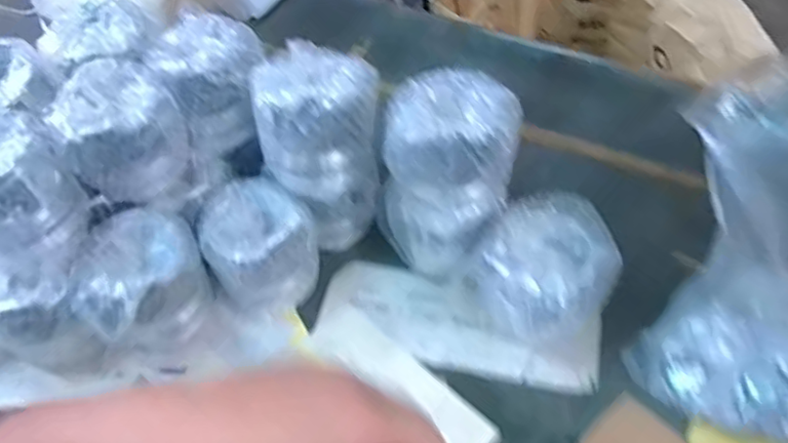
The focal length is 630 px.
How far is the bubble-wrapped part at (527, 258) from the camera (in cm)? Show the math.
Endpoints: (480, 326), (596, 210)
True size: about 16.8 cm
Size in the image = sqrt((596 - 480)^2 + (326 - 210)^2) = 164 px
Distance = focal length * true size / size in the image = 630 * 16.8 / 164 = 64.5 cm
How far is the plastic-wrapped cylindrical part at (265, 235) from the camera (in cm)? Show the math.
Endpoints: (257, 176), (257, 307)
True size: about 14.1 cm
Size in the image = 307 - 176 = 131 px
Distance = focal length * true size / size in the image = 630 * 14.1 / 131 = 67.8 cm
